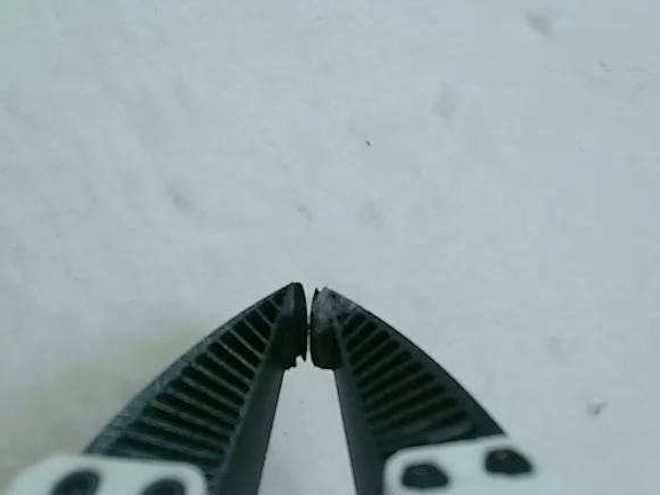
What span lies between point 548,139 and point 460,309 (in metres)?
0.09

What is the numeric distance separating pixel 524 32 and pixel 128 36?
0.16m

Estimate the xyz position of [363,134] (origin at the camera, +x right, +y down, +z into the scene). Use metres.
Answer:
(0.013, -0.043, 0.197)

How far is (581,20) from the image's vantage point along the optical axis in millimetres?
238

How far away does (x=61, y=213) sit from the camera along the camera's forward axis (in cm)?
17.1

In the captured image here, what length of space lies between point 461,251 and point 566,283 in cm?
4.3

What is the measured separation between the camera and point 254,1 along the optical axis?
0.673ft

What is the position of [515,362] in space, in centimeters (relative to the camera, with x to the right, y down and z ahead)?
(6.5, 4.1, 18.6)

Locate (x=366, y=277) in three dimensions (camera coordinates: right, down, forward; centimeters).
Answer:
(1.3, 1.1, 18.3)

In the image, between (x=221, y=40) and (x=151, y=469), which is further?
(x=221, y=40)

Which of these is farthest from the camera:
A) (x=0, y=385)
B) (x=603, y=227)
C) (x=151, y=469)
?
(x=603, y=227)

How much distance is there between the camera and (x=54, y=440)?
150 mm

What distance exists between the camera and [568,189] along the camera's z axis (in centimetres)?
21.2

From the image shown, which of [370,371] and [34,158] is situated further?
[34,158]

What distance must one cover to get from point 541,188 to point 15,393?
196mm

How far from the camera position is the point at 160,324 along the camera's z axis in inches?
6.48

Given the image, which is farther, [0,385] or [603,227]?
[603,227]

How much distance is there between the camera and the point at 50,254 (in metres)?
0.17

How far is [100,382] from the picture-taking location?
156 mm

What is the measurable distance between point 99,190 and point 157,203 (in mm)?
19

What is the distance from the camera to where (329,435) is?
168mm

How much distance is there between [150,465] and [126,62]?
0.16 m

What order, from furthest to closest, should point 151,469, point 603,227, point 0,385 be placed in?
1. point 603,227
2. point 0,385
3. point 151,469
